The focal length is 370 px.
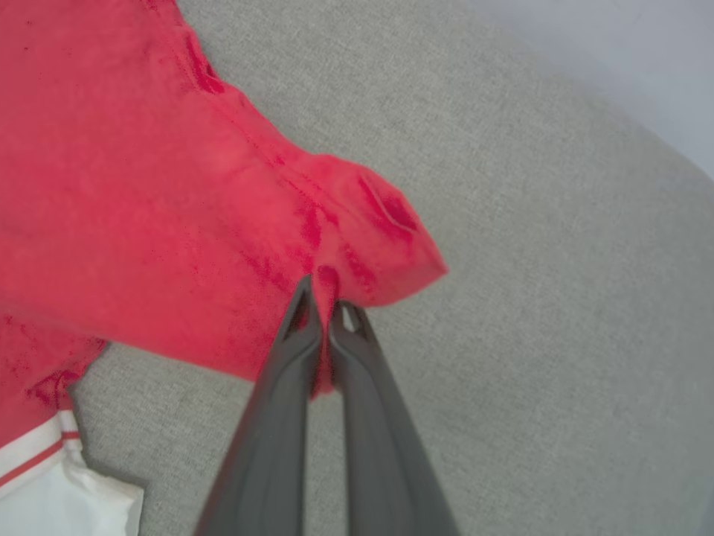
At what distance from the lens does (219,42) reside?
198 millimetres

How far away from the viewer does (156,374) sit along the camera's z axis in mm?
174

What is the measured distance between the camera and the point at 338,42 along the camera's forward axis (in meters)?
0.22

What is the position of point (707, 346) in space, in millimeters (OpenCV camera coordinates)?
(253, 57, 275)

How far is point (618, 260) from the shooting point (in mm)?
258

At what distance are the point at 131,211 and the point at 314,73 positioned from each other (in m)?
0.13

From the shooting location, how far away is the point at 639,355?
0.25 metres

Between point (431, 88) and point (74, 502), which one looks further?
point (431, 88)

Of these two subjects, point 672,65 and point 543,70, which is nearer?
point 543,70

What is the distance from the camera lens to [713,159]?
42.9 centimetres

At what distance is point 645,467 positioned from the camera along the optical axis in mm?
246

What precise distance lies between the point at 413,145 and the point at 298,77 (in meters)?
0.08

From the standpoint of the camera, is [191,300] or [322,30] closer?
[191,300]

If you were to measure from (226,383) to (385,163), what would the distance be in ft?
0.50

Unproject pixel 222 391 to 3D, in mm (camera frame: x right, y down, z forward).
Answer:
(-70, 64, 182)

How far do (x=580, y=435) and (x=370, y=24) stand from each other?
28.9 cm

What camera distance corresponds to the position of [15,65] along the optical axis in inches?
6.38

